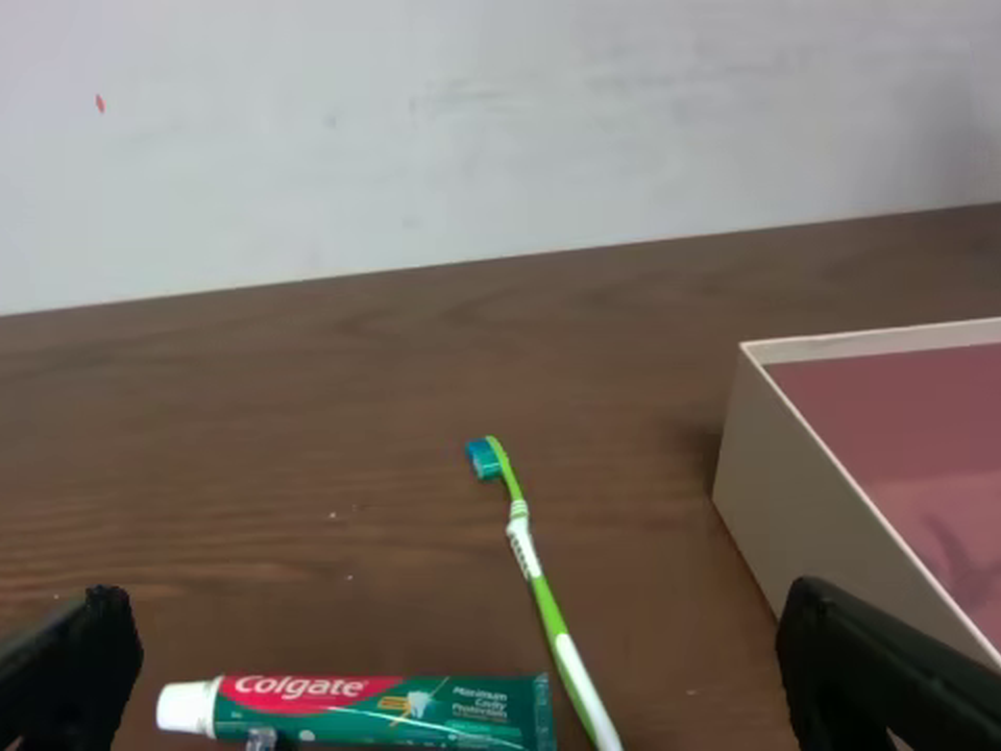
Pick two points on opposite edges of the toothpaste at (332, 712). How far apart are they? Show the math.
Real size ≈ 14.8 cm
Endpoints: (157, 712), (549, 712)
Size in the image = 549 − 157 = 392 px
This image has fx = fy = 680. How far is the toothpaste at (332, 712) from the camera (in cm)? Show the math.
Distance from the camera = focal length × real size / size in the image = 680 × 14.8 / 392 = 25.7 cm
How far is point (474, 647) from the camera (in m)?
0.285
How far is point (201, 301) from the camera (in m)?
0.602
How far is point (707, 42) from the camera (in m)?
0.544
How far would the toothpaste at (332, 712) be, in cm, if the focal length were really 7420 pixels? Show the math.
Distance from the camera = focal length × real size / size in the image = 7420 × 14.8 / 392 = 280.1 cm
